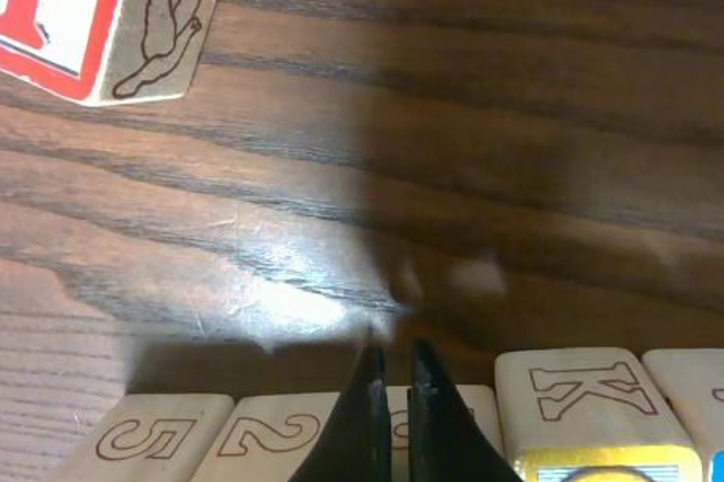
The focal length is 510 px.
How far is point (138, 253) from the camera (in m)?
0.118
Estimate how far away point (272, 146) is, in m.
0.108
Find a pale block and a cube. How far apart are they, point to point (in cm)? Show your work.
Pale block: pixel (592, 427), depth ≈ 8.4 cm
Cube: pixel (71, 0), depth ≈ 7.5 cm
Gap in the image plane ≈ 10.6 cm
Depth gap = 8.4 − 7.5 = 0.9 cm
Straight-line distance = √(gap in the image plane² + depth gap²) = √(10.6² + 0.9²) = 10.6 cm
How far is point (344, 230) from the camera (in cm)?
11.1
